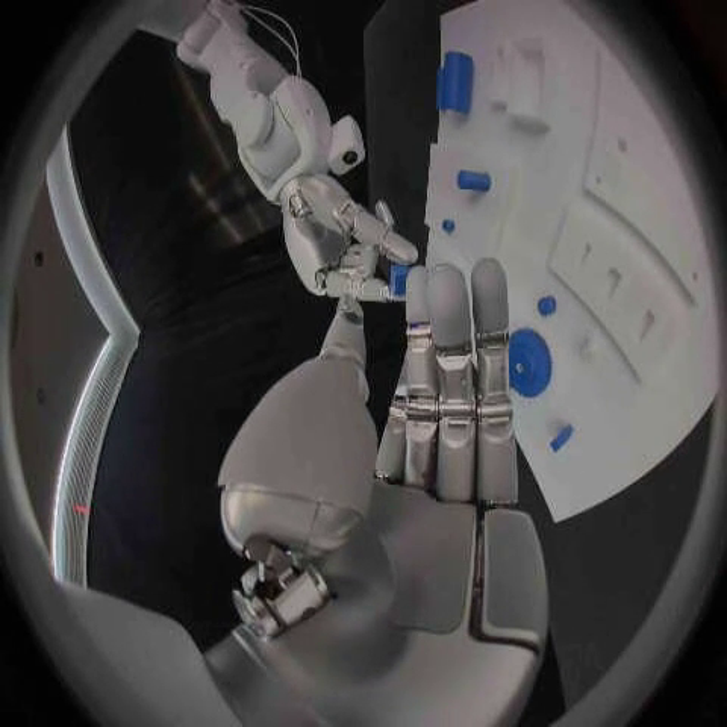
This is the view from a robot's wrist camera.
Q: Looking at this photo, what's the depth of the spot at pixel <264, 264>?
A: About 56.9 inches.
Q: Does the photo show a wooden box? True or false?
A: False.
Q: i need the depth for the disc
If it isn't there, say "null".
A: About 6.7 inches.
